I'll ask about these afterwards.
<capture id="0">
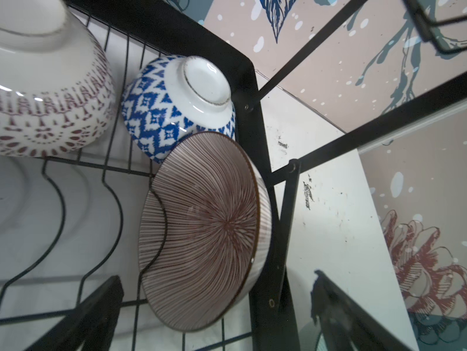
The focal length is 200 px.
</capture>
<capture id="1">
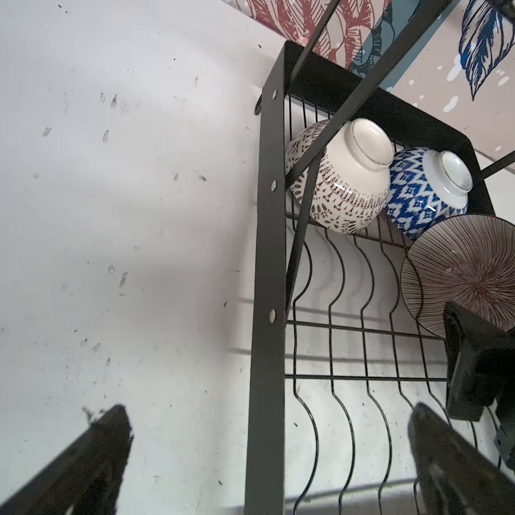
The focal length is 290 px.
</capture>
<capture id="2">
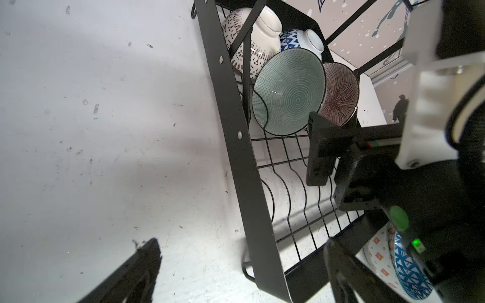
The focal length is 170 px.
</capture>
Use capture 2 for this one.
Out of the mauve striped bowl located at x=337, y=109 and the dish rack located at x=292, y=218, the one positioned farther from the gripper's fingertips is the mauve striped bowl.
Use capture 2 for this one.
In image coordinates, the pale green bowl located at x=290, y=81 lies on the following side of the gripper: right.
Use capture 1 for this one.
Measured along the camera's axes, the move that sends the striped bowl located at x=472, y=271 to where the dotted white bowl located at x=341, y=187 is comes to 15.1 centimetres to the left, 7.2 centimetres up and 5.4 centimetres back.
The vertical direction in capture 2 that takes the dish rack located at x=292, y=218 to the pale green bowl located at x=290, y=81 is up.
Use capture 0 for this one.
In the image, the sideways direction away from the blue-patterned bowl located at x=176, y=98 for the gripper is right.
